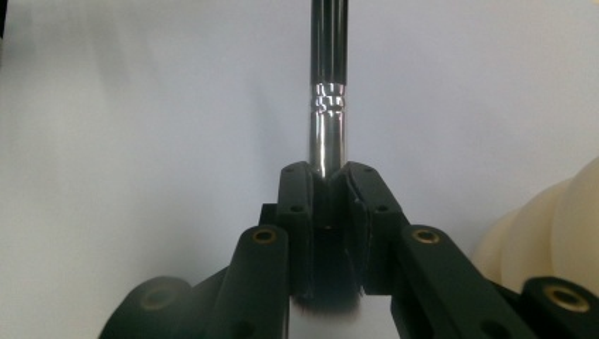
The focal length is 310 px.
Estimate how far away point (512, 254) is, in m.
0.13
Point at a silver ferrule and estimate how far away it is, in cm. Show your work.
Position in the image: (327, 116)
Endpoints: (327, 84), (327, 177)
Size in pixels = 177 − 84 = 93 px
Real size ≈ 2.5 cm
Depth = focal length × real size ÷ size in pixels = 310 × 2.5 ÷ 93 = 8.3 cm
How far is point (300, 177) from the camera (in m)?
0.09
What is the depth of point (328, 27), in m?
0.08
